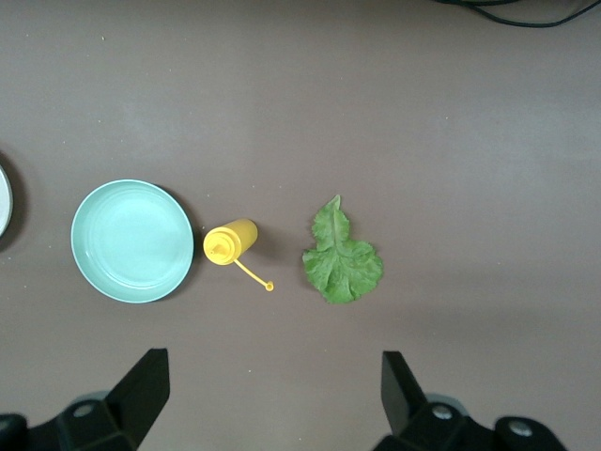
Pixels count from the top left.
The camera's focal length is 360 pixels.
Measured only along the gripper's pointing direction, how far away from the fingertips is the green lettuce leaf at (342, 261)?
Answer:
41 centimeters
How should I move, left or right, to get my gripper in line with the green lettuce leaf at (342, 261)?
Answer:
right
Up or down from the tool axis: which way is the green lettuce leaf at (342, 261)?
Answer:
down
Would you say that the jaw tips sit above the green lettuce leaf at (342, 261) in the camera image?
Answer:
no
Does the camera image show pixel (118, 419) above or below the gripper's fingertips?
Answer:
below
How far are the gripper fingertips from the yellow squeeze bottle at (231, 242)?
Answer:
29 centimeters
